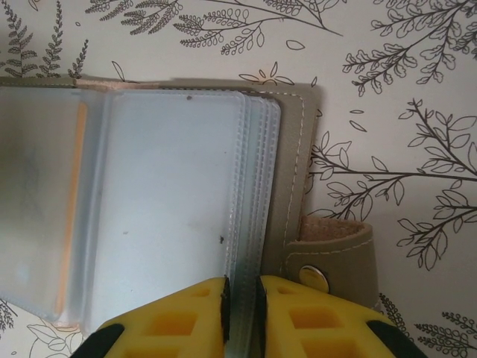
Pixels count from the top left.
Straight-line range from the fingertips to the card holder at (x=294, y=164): 4 centimeters.
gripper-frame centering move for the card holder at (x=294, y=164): Right 2 centimeters, up 4 centimeters.
